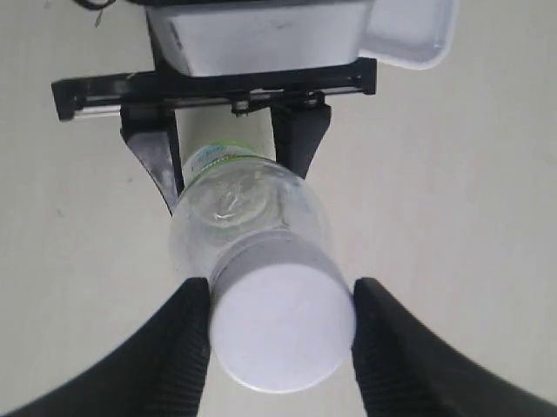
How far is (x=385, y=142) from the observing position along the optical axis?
0.372m

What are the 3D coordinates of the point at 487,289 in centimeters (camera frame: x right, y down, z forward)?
(20.9, 9.8, 43.1)

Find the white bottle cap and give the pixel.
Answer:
(280, 322)

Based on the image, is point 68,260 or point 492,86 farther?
point 492,86

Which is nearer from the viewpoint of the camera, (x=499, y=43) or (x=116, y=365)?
(x=116, y=365)

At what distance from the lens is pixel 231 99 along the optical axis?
20.9 cm

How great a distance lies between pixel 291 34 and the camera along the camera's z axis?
5.75 inches

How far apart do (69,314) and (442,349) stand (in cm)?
31.4

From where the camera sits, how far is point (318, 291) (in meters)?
0.104

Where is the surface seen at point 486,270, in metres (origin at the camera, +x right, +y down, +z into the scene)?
(0.207, 0.078, 0.427)

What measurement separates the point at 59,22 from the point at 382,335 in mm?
303

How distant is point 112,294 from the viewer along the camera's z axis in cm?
33.0

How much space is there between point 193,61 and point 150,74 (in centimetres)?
7.5

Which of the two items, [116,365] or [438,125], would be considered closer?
[116,365]

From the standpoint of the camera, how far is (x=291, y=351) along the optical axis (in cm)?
8.9

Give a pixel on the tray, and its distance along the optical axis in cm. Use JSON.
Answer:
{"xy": [409, 36], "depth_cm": 36.1}

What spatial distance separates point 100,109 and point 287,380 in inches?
6.68

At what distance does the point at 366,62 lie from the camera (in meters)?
0.236

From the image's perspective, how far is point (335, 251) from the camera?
37.5cm
